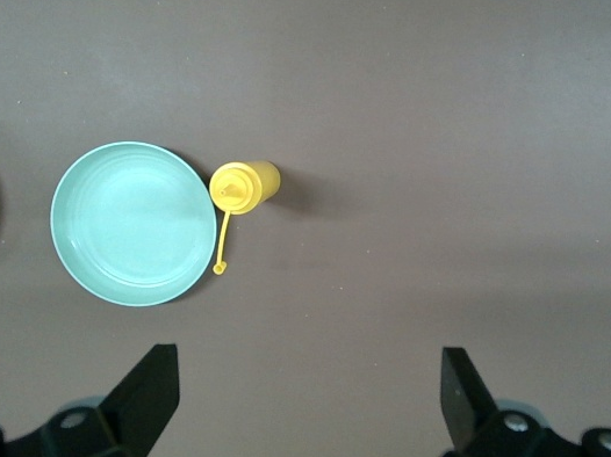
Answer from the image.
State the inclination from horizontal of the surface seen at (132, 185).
1°.
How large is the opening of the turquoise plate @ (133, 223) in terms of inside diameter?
187 millimetres.
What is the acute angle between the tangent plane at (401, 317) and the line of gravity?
90°.
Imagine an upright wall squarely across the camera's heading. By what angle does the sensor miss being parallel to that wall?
78°.
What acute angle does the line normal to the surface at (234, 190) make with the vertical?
7°.
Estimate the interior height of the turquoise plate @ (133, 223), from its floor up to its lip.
19 millimetres.
